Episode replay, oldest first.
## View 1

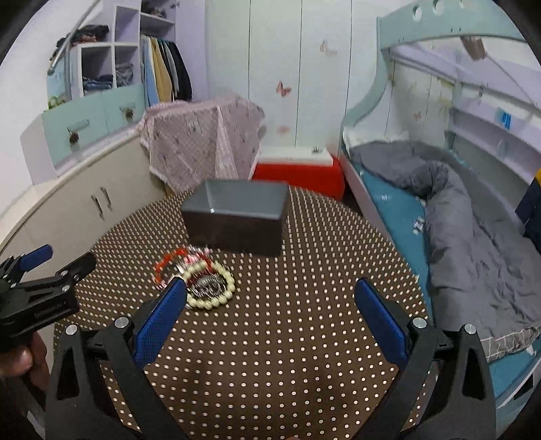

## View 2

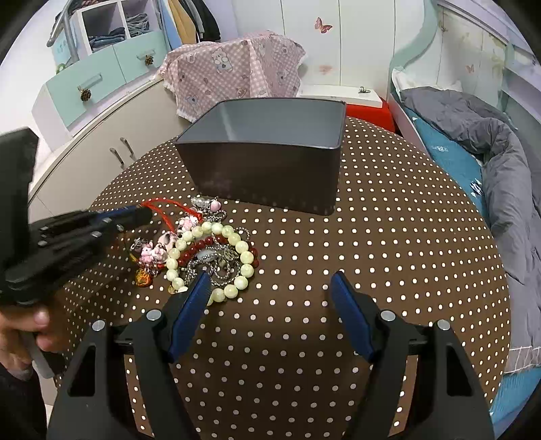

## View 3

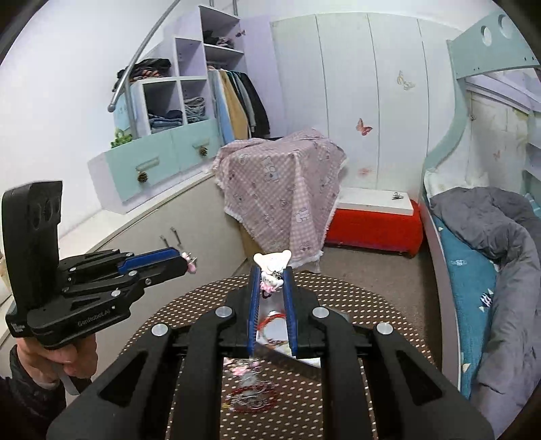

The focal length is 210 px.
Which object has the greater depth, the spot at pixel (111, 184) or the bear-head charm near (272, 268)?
the spot at pixel (111, 184)
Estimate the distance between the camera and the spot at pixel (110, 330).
about 580 mm
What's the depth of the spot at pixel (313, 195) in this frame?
about 1077 mm
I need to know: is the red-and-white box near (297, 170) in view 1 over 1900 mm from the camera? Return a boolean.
false
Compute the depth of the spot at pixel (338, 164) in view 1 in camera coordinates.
about 1477 mm
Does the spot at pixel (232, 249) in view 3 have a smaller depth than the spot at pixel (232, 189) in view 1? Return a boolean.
false
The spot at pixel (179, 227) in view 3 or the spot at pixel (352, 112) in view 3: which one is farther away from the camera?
the spot at pixel (352, 112) in view 3
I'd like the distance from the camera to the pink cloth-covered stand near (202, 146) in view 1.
about 988 mm
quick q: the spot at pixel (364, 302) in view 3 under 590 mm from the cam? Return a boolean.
true
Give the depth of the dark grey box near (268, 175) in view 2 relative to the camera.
about 162 mm
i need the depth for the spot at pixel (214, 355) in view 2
about 117 mm
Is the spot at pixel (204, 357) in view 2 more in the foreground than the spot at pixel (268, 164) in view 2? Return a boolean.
true
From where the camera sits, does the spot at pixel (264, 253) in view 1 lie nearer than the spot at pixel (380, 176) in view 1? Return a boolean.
true
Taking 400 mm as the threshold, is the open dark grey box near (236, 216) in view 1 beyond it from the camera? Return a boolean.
false
